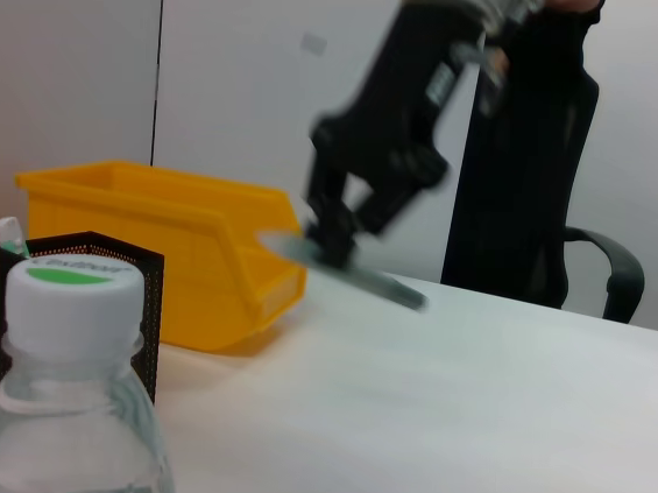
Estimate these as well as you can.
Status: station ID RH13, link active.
Find out if the spot at pixel (x=198, y=275) is farther than 81 centimeters from the camera
True or false? False
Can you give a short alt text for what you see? Yellow bin and clear bottle on a white table
How far off is the dark chair at (x=549, y=168) from whoever took this picture, in centimeters? 169.9 centimeters
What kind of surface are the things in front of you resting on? A white tabletop
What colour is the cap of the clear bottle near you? The cap is white, with a green mark on top.
I need to know if the spot at pixel (x=32, y=263) is closer than 30 centimeters to the camera. True or false? True
How far is the spot at pixel (x=468, y=340) from the dark chair at (x=549, y=168), in centimeters? 112.7 centimeters
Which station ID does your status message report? RH13
